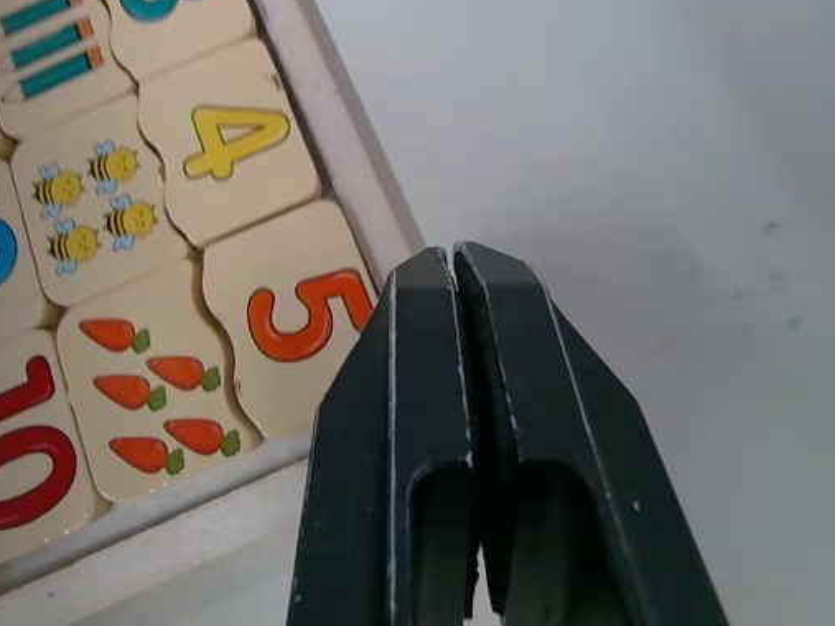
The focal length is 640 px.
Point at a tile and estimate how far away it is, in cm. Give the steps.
Pixel: (290, 292)
Endpoints: (232, 344), (373, 292)
Size in the image = √((373 − 232)² + (344 − 292)²) = 150 px
Real size ≈ 2.6 cm
Depth = focal length × real size / size in the image = 640 × 2.6 / 150 = 11.1 cm
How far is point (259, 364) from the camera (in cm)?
11.1
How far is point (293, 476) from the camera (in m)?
0.107
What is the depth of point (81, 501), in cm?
10.8
